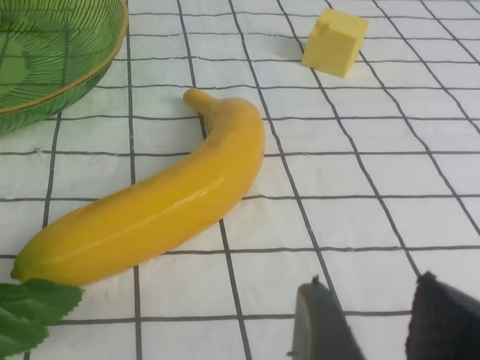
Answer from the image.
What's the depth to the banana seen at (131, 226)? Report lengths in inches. 9.7
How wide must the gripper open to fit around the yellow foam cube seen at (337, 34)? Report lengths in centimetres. 3.9
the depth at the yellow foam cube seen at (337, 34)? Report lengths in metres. 0.395
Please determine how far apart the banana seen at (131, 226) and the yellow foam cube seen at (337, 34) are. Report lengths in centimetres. 24.5
